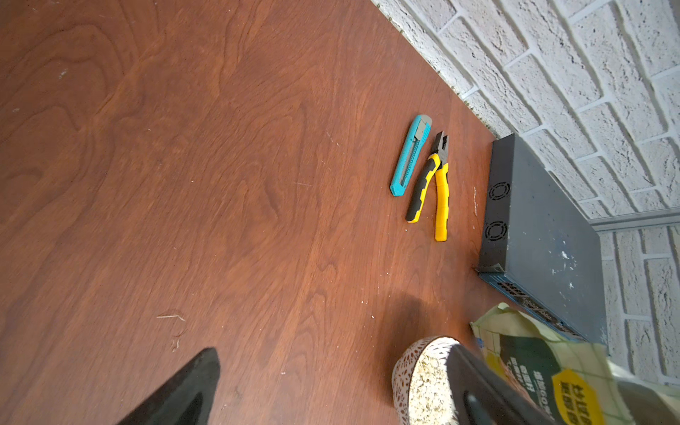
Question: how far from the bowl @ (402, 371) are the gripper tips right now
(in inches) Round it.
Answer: 8

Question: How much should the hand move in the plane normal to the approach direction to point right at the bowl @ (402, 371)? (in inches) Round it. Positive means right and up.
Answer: [3, -6]

